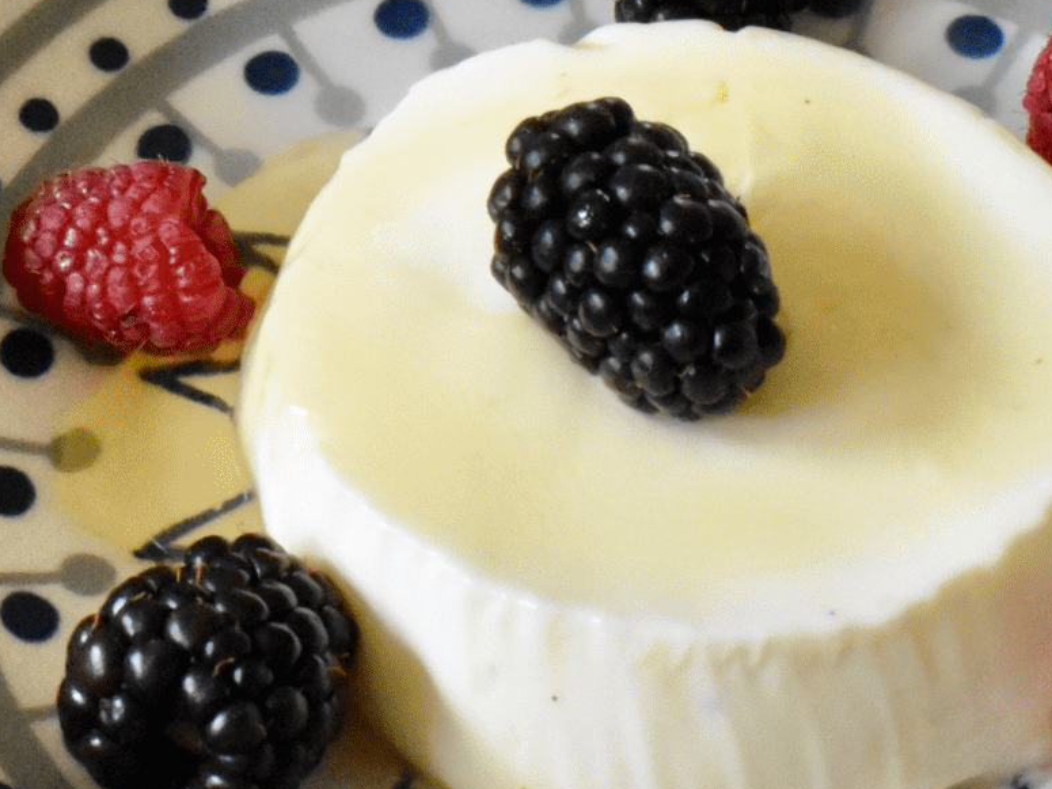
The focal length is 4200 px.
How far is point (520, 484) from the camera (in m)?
0.372
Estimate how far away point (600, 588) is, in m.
0.363
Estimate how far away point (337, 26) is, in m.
0.435
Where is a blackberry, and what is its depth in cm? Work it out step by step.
Position in the image: (634, 258)
Edges: (523, 120), (745, 394)
Apparent span = √((745 - 523)² + (394 - 120)²) = 353 px
True span ≈ 3.1 cm
Depth = focal length · true span / apparent span = 4200 · 3.1 / 353 = 36.9 cm
